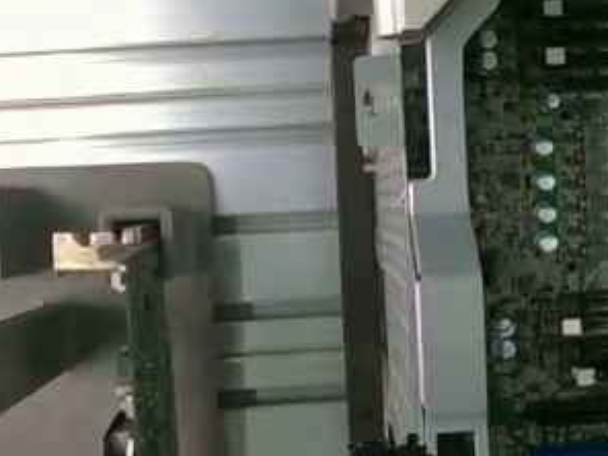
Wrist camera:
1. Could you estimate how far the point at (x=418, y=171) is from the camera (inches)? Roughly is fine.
8 inches
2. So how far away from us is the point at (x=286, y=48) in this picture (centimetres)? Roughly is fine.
37 centimetres
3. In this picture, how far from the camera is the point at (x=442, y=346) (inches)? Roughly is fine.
8 inches
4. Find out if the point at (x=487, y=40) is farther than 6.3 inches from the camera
Yes
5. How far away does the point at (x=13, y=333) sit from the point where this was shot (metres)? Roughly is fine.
0.30 metres
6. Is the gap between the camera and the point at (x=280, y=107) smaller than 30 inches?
Yes
